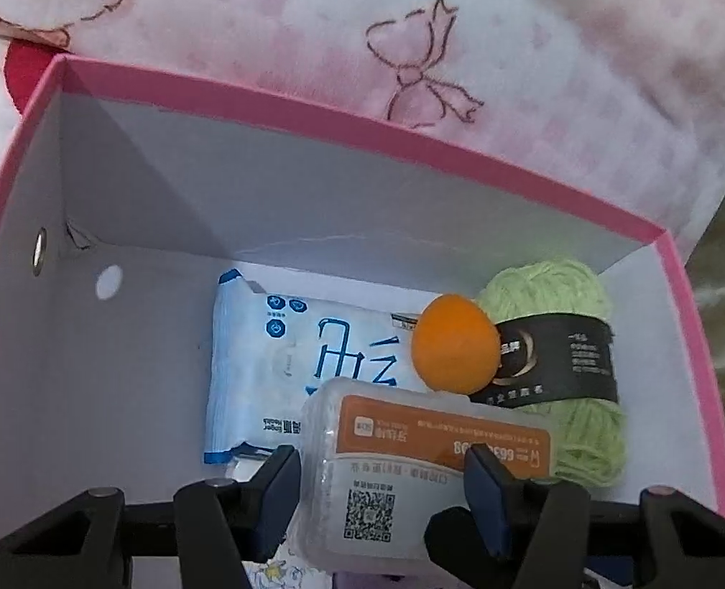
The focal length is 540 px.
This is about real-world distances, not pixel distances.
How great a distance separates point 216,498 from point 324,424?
52mm

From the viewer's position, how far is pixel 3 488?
0.431 ft

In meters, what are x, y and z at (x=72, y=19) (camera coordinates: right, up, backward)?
(-0.158, 0.153, -0.234)

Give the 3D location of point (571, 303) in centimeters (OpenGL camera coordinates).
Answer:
(9.9, -0.3, -24.2)

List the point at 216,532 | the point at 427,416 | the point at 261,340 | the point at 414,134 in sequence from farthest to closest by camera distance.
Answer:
the point at 261,340 > the point at 414,134 > the point at 427,416 > the point at 216,532

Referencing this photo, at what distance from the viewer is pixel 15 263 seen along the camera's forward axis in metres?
0.142

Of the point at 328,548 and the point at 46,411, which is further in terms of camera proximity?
the point at 46,411

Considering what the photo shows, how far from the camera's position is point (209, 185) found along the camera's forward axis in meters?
0.202

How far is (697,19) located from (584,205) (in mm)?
147

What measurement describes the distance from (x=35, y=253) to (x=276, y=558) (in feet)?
0.474

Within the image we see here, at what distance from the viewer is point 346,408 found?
144 millimetres

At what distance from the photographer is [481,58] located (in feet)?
0.820

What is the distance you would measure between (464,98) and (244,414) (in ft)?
0.608

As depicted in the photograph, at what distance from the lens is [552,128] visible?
26.7 centimetres

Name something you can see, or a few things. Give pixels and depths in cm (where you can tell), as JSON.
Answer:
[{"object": "clear packet", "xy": [423, 464]}, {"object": "wipes pack", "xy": [271, 370], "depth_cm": 21.3}, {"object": "pink box", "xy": [358, 126], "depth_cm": 18.1}, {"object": "orange ball", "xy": [456, 353], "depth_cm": 22.5}]

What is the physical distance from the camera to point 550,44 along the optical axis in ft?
0.815

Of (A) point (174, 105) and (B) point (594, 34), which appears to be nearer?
(A) point (174, 105)

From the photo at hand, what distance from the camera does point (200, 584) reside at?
2.54 inches
